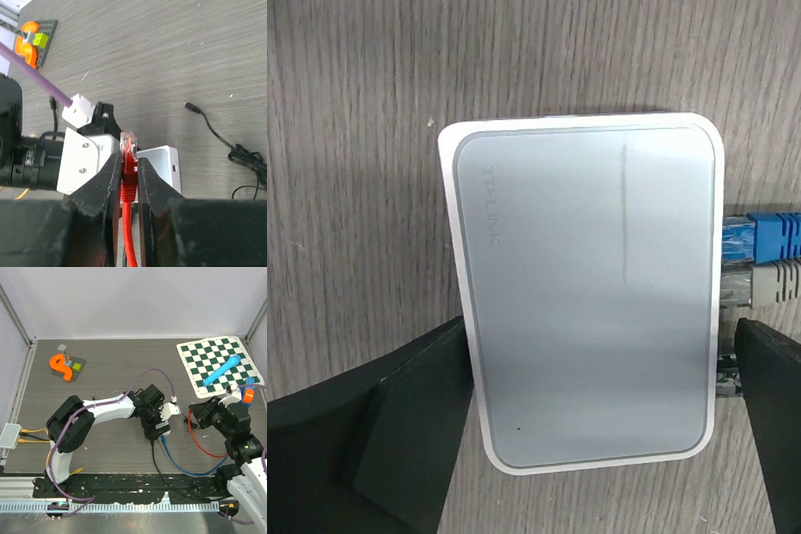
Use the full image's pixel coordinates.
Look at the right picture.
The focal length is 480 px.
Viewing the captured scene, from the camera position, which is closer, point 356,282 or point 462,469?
point 356,282

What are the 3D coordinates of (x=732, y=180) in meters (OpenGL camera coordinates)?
(0.060, 0.026, -0.137)

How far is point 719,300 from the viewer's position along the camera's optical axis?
0.448ft

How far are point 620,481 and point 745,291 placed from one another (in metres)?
0.09

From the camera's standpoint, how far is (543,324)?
0.13 meters

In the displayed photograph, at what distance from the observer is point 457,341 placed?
5.24 inches

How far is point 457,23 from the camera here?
12.9 cm

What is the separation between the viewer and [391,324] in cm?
15.8

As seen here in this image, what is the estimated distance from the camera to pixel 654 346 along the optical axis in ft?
0.43

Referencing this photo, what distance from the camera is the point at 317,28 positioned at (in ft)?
0.43

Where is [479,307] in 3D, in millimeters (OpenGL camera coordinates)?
(-14, -11, -129)

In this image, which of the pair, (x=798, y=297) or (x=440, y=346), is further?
(x=798, y=297)

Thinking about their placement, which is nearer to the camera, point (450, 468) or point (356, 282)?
point (450, 468)

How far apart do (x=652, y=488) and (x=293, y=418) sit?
140 millimetres

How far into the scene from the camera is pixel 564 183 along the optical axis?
11.8 cm

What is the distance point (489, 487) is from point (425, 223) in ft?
0.32

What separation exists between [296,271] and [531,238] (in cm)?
7.5
